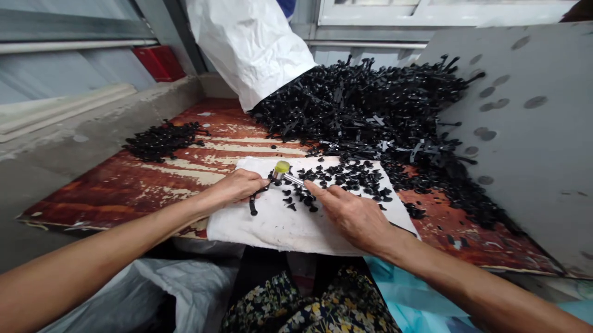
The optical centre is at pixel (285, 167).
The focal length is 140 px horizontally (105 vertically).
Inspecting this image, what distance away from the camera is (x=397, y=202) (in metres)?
0.273

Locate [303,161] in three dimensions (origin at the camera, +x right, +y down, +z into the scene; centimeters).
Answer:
(4.4, -2.1, 36.1)

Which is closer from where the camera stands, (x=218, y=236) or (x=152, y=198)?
(x=218, y=236)

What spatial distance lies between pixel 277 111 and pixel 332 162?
0.288 meters

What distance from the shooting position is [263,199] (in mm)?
282

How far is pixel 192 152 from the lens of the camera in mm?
421

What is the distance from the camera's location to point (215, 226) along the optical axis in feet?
0.803

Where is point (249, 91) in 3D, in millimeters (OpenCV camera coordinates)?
(-105, -288, 410)

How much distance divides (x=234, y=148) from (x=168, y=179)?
193 millimetres

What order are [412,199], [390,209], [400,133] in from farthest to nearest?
[400,133] → [412,199] → [390,209]

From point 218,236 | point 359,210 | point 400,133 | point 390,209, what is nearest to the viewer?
point 359,210

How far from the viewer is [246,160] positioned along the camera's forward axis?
37.2 centimetres

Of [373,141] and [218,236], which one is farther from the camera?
[373,141]

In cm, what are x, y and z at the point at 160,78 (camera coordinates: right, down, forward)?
(-52.3, -49.1, 59.8)

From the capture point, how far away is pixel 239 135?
49.0 centimetres

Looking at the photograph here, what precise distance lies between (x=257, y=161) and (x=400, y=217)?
331mm

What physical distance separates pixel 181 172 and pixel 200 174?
5.3 centimetres

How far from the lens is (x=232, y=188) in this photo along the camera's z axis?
195 mm

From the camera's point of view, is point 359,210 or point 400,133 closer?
point 359,210

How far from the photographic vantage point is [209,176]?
1.157ft

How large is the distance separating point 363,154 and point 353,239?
0.278 m

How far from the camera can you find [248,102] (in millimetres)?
462

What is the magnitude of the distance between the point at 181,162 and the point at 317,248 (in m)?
0.414
